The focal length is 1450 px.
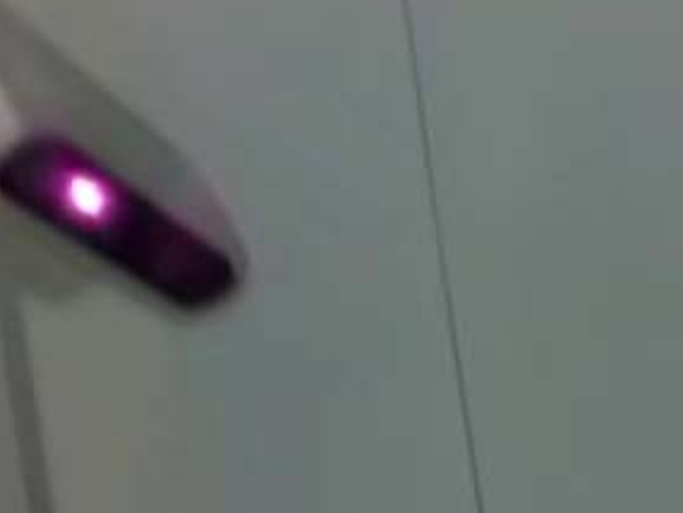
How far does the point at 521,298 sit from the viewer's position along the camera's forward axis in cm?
58.7

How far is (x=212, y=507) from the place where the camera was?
936 mm

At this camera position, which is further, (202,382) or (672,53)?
(202,382)

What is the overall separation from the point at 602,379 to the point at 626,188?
0.076m

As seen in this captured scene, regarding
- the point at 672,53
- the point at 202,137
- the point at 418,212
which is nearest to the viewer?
the point at 672,53

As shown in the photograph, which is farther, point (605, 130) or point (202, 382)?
point (202, 382)

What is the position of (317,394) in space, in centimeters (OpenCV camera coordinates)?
(-1.3, 7.3, 76.8)

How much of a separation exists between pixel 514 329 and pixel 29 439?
2.970 ft

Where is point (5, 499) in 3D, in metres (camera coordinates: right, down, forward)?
(-0.330, 0.241, 1.447)

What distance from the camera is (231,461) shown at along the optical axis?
2.942ft

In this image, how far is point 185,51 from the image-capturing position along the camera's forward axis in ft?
2.857

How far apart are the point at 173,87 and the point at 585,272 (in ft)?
1.355

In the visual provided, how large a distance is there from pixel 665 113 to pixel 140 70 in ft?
1.676

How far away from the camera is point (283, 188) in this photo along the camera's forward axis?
769 millimetres

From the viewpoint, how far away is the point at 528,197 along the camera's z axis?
1.885ft

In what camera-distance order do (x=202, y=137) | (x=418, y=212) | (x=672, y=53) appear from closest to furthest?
1. (x=672, y=53)
2. (x=418, y=212)
3. (x=202, y=137)

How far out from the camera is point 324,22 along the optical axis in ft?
2.318

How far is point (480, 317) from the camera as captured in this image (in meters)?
0.616

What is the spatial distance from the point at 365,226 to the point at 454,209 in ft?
0.266

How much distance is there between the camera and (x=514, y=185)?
0.582 m

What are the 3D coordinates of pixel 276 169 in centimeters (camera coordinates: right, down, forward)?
(-3.4, -4.6, 77.5)

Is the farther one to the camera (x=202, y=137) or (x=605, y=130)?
(x=202, y=137)

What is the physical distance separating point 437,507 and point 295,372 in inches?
5.83
